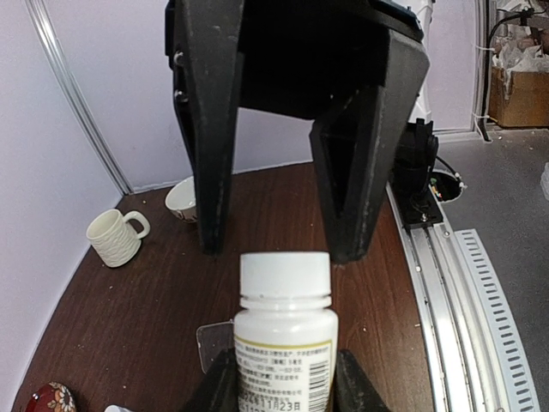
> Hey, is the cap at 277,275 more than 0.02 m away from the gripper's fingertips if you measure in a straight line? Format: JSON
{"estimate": true}
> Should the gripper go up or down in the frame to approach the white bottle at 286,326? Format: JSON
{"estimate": "up"}
